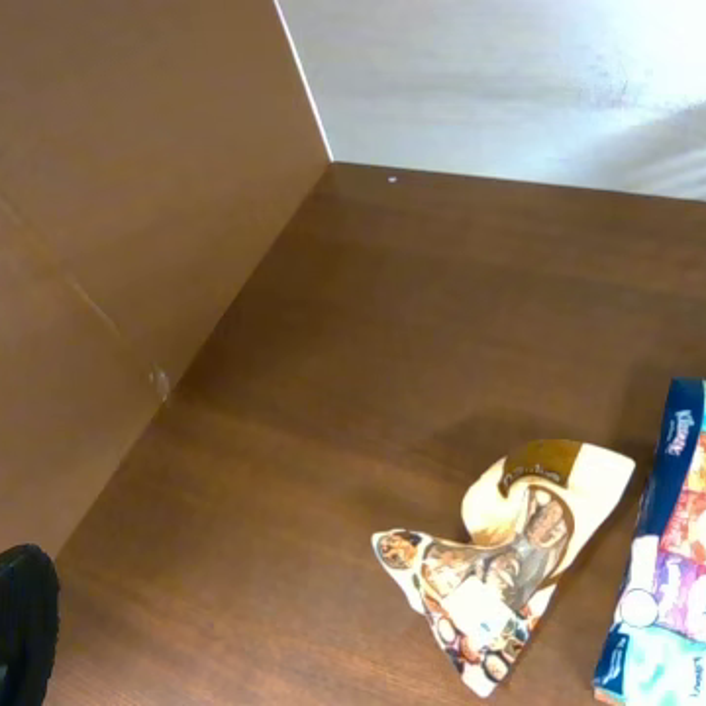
- How far left/right must the TCP travel to sit in line with the beige snack packet at [540, 501]?
A: 8 cm to the left
B: 8 cm to the right
- B: 8 cm to the right
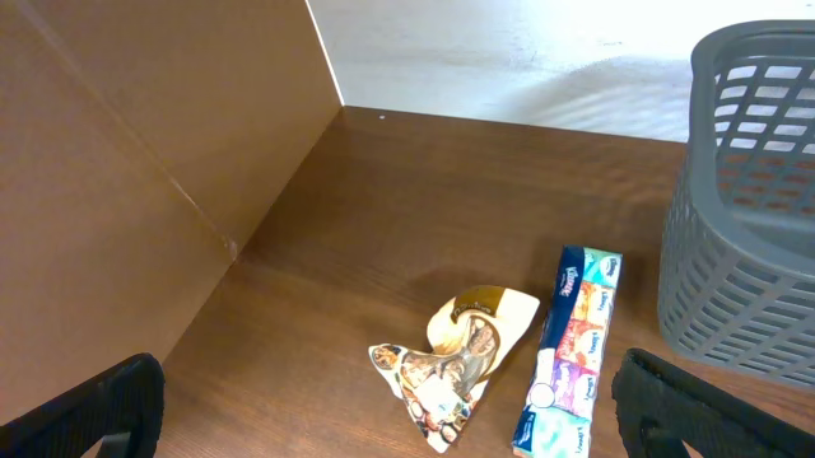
- How far left/right must the TCP travel to sit in line with the beige snack packet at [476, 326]?
A: 9 cm to the left
B: 9 cm to the right
- B: 9 cm to the right
